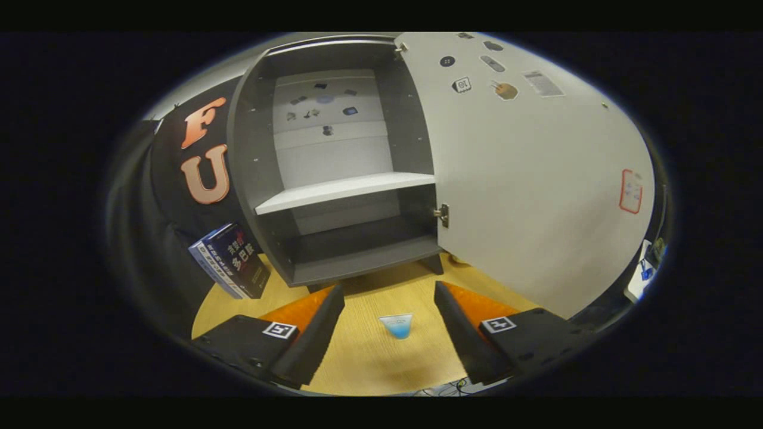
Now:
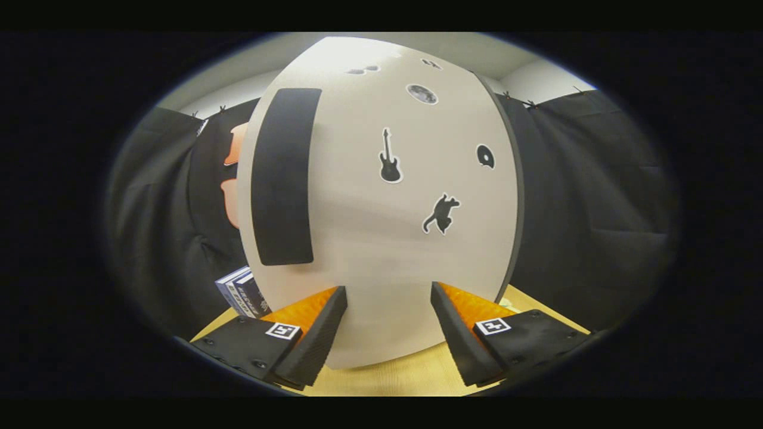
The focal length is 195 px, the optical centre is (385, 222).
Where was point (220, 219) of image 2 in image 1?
[186, 200]
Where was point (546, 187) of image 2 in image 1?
hidden
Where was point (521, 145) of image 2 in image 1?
hidden
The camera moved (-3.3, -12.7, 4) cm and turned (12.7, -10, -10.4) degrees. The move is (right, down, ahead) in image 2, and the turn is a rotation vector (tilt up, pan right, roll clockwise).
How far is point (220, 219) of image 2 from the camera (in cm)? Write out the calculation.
Match in image 1: (186, 200)
Lens distortion: too large to triangulate
Depth by eye: about 72.8 cm
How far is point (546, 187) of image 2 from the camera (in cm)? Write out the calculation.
Match in image 1: hidden, so can't triangulate
Depth by eye: about 77.8 cm
